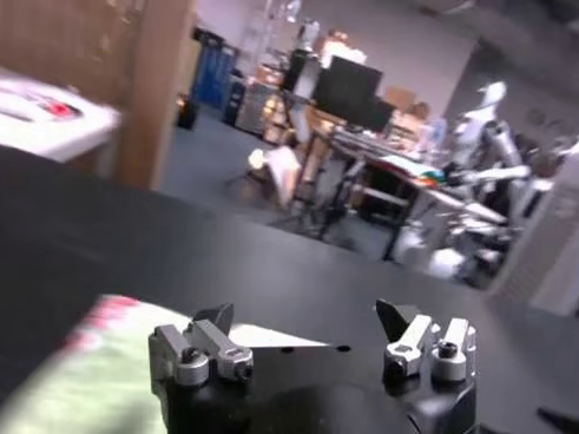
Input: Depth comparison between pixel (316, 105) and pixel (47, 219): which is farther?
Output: Pixel (316, 105), by depth.
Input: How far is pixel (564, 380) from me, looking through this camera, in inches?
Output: Estimated at 20.4 in.
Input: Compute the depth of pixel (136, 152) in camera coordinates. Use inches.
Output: Roughly 44.7 in from the viewpoint.
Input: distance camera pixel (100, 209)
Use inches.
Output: Around 19.8 in.
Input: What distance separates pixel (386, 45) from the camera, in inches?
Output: Its depth is about 264.2 in.
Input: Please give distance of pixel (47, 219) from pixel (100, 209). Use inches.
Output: Somewhere around 2.8 in.
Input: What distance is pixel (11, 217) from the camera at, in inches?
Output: Its depth is about 16.3 in.
